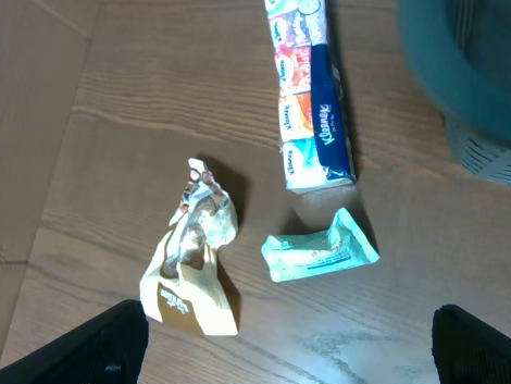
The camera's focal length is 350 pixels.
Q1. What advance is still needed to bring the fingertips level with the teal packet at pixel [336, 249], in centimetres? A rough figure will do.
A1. 24 centimetres

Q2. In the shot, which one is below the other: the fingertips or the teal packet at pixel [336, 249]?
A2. the fingertips

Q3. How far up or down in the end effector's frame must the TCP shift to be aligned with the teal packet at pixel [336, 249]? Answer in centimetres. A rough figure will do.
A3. 14 centimetres down

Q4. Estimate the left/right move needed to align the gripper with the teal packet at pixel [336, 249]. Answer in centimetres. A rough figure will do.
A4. 5 centimetres right

